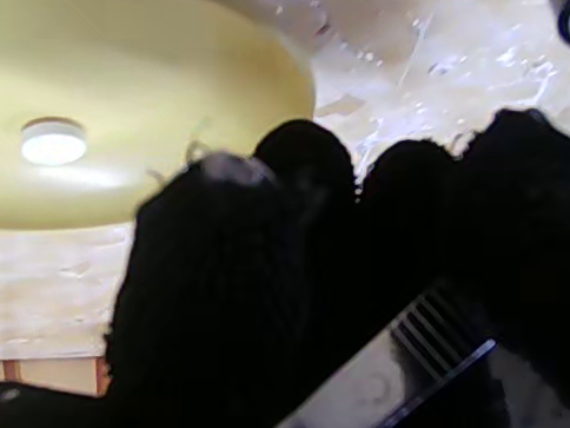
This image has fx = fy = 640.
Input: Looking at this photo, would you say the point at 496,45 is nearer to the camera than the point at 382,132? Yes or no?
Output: yes
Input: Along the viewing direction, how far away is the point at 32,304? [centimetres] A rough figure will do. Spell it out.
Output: thirty-three centimetres
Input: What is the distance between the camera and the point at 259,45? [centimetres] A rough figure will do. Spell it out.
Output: eleven centimetres
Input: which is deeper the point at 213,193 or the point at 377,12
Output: the point at 377,12
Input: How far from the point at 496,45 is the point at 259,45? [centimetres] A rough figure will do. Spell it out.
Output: seven centimetres
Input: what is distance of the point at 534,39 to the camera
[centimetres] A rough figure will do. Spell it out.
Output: sixteen centimetres
